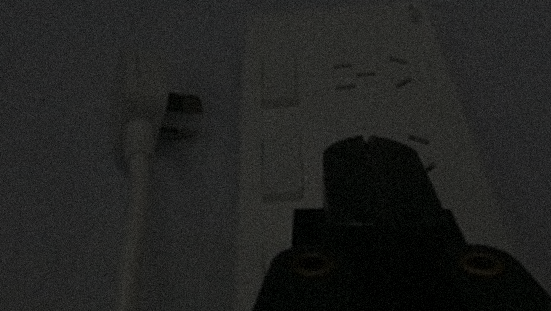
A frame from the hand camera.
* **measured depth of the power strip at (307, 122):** 19.5 centimeters.
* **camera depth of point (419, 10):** 23.0 centimeters.
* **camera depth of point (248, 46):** 22.9 centimeters.
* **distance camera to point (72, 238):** 20.5 centimeters.
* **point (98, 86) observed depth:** 26.1 centimeters.
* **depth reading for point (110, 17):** 29.8 centimeters.
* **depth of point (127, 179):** 22.0 centimeters.
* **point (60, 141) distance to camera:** 23.9 centimeters.
